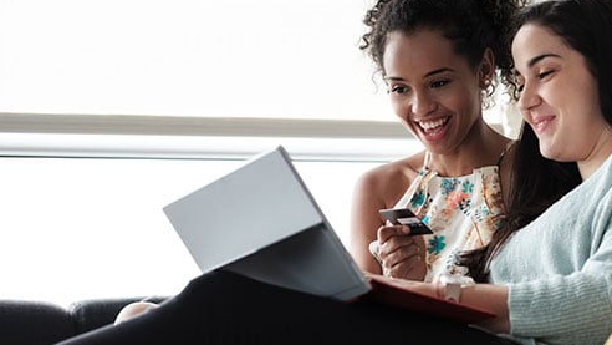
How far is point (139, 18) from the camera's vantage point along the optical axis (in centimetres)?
378

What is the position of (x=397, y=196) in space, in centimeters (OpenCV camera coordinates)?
(20, 5, 278)

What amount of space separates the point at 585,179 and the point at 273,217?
2.42 ft

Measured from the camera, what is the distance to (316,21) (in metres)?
3.89

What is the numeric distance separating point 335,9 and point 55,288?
3.93ft

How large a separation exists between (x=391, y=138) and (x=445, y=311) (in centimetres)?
210

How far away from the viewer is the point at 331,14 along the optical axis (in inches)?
153

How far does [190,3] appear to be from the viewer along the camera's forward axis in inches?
150

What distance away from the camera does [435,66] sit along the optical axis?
2.67 m

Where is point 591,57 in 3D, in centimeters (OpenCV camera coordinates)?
(50, -20, 218)

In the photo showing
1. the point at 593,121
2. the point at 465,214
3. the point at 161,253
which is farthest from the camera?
the point at 161,253

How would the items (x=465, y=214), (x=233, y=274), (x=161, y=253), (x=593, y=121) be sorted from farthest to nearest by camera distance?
(x=161, y=253) > (x=465, y=214) > (x=593, y=121) > (x=233, y=274)

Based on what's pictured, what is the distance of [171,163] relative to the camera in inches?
147

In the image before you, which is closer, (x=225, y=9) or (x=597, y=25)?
(x=597, y=25)

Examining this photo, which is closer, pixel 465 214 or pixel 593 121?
pixel 593 121

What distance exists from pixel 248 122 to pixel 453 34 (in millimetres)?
1117

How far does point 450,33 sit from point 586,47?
562mm

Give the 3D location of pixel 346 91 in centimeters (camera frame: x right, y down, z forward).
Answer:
(12, -25, 387)

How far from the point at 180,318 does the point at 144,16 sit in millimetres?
2265

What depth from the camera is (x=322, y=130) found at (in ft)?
12.3

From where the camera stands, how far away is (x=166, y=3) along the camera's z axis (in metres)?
3.80

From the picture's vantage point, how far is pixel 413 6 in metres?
2.74
